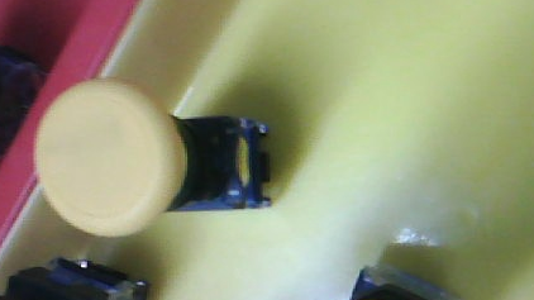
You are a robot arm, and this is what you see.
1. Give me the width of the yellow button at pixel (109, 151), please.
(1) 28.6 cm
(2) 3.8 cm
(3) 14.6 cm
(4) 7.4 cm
2
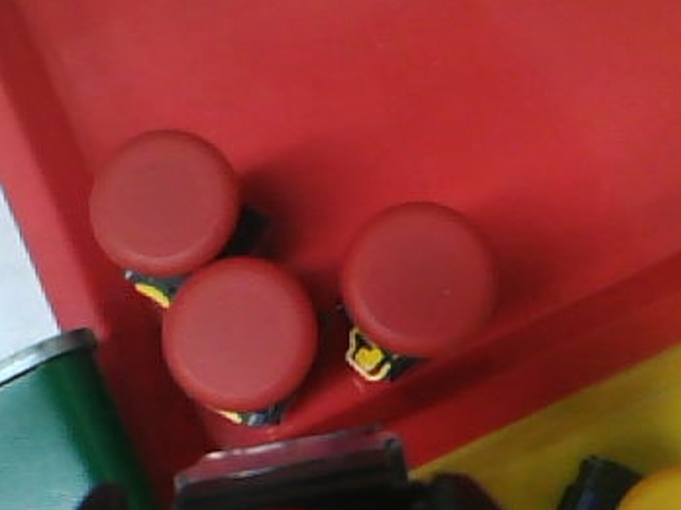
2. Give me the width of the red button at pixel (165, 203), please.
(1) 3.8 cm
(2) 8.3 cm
1
